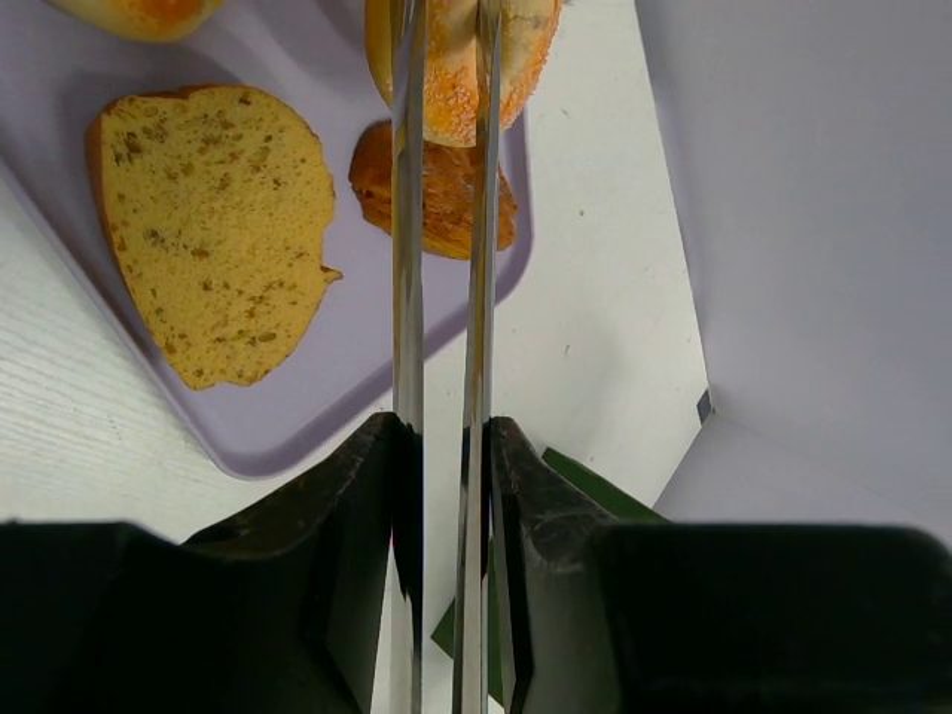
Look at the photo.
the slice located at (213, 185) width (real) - 7.9 centimeters
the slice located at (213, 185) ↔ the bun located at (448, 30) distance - 9.0 centimeters
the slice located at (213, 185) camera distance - 19.1 centimeters
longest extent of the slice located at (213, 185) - 11.0 centimeters
